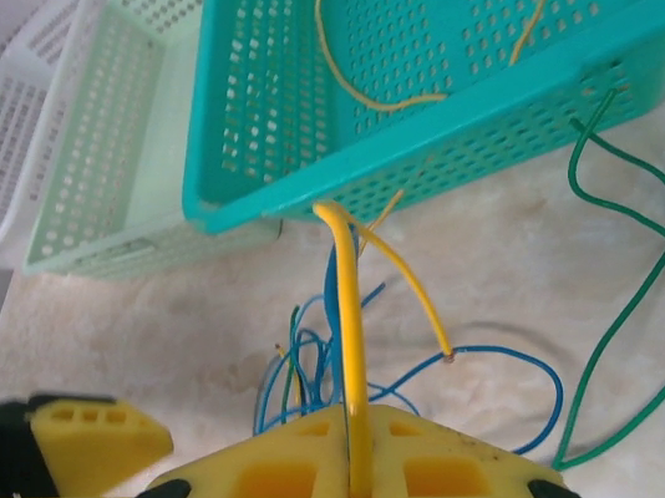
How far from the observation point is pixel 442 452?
0.234 feet

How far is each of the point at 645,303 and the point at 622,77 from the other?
96 millimetres

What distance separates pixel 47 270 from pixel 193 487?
432 millimetres

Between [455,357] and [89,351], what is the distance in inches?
15.50

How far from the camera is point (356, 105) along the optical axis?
35.4cm

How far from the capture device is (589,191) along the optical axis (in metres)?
0.23

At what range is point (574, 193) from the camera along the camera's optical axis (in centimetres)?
24.0

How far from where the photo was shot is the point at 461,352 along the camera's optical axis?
0.25 metres

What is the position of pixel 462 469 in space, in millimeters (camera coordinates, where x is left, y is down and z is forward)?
(-19, 32, 70)

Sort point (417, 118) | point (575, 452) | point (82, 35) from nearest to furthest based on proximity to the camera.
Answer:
point (417, 118)
point (575, 452)
point (82, 35)

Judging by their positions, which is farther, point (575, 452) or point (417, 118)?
point (575, 452)

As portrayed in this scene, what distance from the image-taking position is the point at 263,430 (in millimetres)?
320

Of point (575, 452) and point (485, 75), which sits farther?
point (485, 75)

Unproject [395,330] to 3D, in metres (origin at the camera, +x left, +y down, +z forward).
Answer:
(-0.036, 0.047, 0.282)

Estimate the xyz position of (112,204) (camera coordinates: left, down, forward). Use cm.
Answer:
(22.8, -4.6, 51.9)

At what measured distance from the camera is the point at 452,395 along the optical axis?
0.25 meters

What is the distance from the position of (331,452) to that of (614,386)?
181 mm

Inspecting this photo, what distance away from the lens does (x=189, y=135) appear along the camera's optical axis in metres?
0.28

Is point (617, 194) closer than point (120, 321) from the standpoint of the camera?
Yes

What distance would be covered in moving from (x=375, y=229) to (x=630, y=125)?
6.02 inches

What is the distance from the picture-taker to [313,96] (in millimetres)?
354

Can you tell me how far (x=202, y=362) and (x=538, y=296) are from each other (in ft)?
0.84

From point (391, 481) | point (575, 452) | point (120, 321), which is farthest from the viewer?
point (120, 321)
